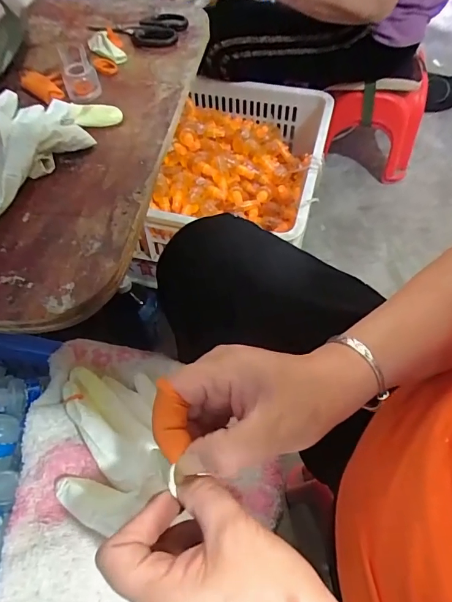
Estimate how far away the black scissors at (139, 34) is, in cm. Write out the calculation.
Edge pixels: (92, 30), (183, 15)
True size across the line of sight ≈ 10.0 cm
Size in the image = sqrt((183 - 92)^2 + (30 - 15)^2) = 92 px
Focal length ≈ 420 px
Distance = focal length * true size / size in the image = 420 * 10.0 / 92 = 45.7 cm
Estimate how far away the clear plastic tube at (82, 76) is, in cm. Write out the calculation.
Edge pixels: (69, 43), (87, 102)
True size across the line of sight ≈ 5.6 cm
Size in the image = sqrt((87 - 69)^2 + (102 - 43)^2) = 62 px
Distance = focal length * true size / size in the image = 420 * 5.6 / 62 = 37.9 cm
